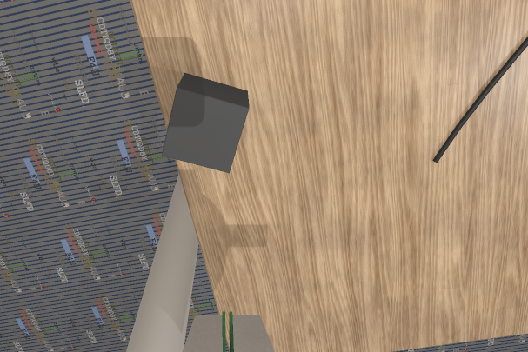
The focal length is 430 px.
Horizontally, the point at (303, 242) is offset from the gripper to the right.
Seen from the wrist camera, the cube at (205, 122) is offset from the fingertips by 15 millimetres left.
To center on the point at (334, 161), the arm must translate right.
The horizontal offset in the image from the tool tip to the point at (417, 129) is 201 millimetres right.
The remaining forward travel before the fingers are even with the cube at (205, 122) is 279 millimetres.
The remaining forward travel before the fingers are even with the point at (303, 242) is 338 millimetres.
